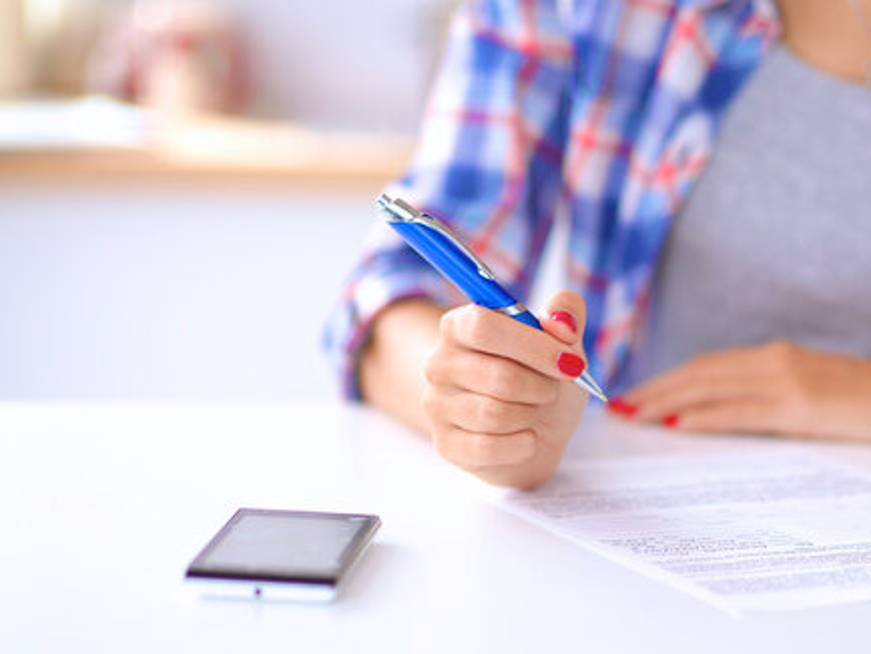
[request] Under 2000 millimetres from the camera, the pen clip seen at (430, 221)? (Y/N)
[reply] Y
[request] At what distance from the camera does the paper document seen at (797, 532) appear? Roughly is fine.
[reply] 829 millimetres
[request] The blue pen seen at (462, 267) is how far from the camera? Roughly is fine.
[reply] 834 millimetres
[request] What is the distance between the camera and the smartphone seen at (281, 554)? Roughly is fine.
[reply] 748 millimetres
[request] Work out how far the pen barrel seen at (454, 265) is from the smartphone seen at (281, 554). Roughly is fine.
[reply] 160 millimetres
[request] Do you think the pen barrel seen at (454, 265) or the gray t-shirt seen at (839, 227) is closer to the camera?
[reply] The pen barrel
[request] Where along the depth axis is point (404, 396), counting from the camera? Roughly is fine.
[reply] 1014 millimetres
[request] depth of point (516, 33)
Roughly is fine.
[reply] 1185 millimetres
